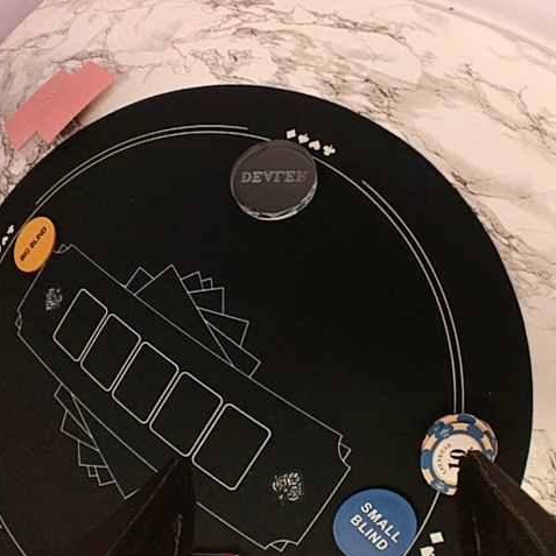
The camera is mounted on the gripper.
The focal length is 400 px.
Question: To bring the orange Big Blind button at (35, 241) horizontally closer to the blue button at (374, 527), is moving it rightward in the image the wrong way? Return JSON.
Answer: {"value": "no"}

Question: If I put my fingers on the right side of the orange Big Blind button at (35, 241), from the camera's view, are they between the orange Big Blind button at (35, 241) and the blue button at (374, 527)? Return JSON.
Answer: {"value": "yes"}

